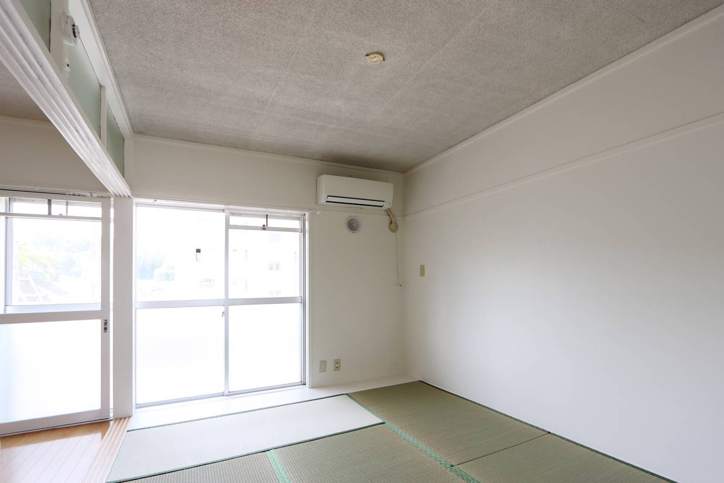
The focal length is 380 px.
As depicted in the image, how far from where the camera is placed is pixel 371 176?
16.5 feet

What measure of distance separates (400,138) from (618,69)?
1.92 meters

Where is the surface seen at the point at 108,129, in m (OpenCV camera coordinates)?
(-1.91, -0.84, 2.90)

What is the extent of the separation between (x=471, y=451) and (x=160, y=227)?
3.58m

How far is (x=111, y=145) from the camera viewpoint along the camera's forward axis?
9.83 ft

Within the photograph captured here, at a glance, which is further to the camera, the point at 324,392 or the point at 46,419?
the point at 324,392

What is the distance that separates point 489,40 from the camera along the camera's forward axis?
231cm

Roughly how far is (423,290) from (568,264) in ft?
6.44

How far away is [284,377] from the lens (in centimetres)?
450

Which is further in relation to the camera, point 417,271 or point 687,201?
point 417,271

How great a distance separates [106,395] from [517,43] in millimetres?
4366

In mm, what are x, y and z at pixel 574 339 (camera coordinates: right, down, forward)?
(1595, 737, 2893)

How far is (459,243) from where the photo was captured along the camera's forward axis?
4109mm

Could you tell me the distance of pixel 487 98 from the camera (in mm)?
3088

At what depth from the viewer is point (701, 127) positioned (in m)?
2.19

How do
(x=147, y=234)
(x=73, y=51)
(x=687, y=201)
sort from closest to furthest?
(x=73, y=51) → (x=687, y=201) → (x=147, y=234)

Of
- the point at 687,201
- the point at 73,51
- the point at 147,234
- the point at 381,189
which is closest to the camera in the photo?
the point at 73,51

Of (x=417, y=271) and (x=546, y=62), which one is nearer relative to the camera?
(x=546, y=62)

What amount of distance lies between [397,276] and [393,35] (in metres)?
3.30

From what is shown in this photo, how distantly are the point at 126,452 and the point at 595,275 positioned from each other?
3.66m

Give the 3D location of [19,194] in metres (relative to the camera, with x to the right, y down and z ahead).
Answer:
(-2.96, -0.40, 3.32)

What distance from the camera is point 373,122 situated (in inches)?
140

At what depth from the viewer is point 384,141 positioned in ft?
13.3
